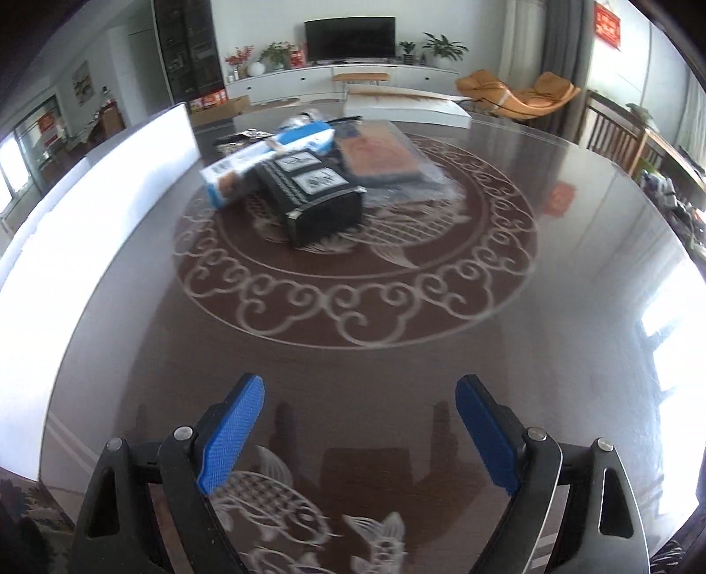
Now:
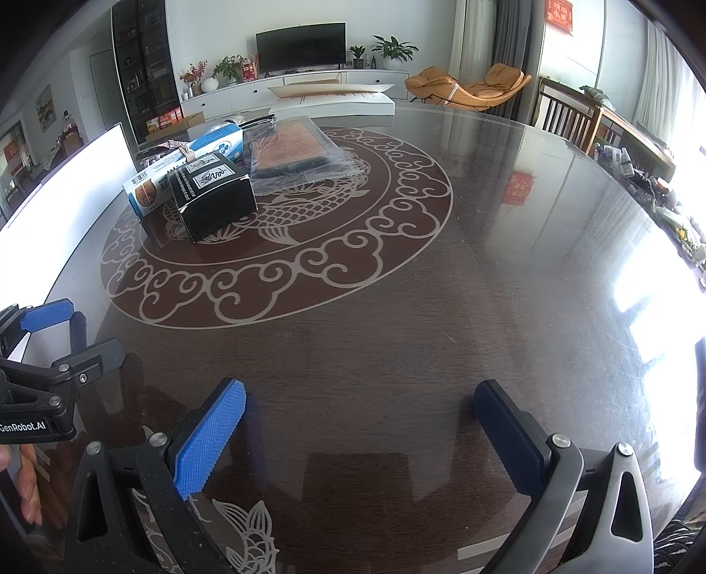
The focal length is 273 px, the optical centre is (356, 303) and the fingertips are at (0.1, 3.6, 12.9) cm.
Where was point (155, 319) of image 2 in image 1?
[262, 330]
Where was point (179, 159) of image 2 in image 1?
[266, 152]
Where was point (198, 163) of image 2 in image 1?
[293, 160]
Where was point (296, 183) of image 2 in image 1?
[398, 198]
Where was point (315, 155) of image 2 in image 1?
[412, 169]
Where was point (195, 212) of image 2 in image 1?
[306, 218]
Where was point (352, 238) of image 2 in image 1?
[464, 268]
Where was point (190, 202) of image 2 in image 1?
[304, 209]
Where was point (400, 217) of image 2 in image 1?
[501, 250]
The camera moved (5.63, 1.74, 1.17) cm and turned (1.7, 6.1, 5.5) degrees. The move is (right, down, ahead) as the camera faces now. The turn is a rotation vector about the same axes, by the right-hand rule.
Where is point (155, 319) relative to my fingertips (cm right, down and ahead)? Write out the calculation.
Same point in image 1: (262, 330)
Lens distortion: too large to triangulate
Depth by eye ≈ 13.7 cm
Right of the camera ≈ -12.7 cm
Down from the camera ≈ 1.0 cm
Offset = (right, down, depth) - fingertips = (-12.7, 1.0, 13.7) - (0.1, 3.6, 12.9) = (-12.8, -2.6, 0.8) cm
Between the fingers? no
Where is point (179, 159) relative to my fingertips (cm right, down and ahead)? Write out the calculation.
Same point in image 1: (266, 152)
Lens distortion: too large to triangulate
Depth by eye ≈ 19.9 cm
Right of the camera ≈ -17.5 cm
Down from the camera ≈ -14.3 cm
Offset = (right, down, depth) - fingertips = (-17.5, -14.3, 19.9) - (0.1, 3.6, 12.9) = (-17.6, -17.9, 7.0) cm
Between the fingers? no
